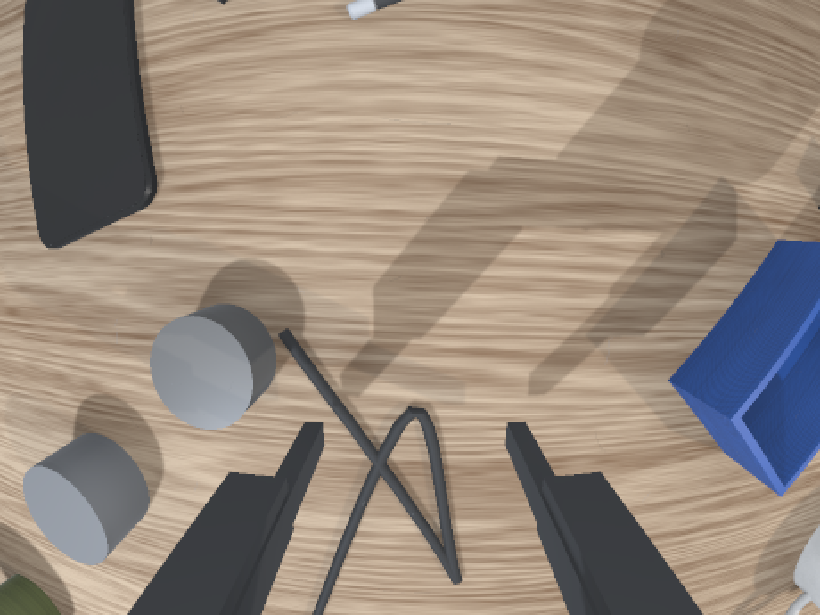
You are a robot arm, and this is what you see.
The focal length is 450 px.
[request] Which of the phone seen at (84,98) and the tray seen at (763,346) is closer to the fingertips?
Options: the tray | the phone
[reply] the tray
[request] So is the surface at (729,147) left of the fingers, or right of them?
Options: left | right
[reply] right
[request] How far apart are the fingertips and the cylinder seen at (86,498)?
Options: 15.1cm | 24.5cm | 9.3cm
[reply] 15.1cm
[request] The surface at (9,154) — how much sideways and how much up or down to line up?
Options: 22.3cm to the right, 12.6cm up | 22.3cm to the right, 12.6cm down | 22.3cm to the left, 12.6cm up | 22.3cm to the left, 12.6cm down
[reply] 22.3cm to the left, 12.6cm up
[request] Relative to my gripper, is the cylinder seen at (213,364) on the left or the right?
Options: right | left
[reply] left
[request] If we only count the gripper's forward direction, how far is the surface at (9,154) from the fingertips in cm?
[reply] 2.3cm
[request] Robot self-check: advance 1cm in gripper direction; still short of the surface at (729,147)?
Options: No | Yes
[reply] Yes
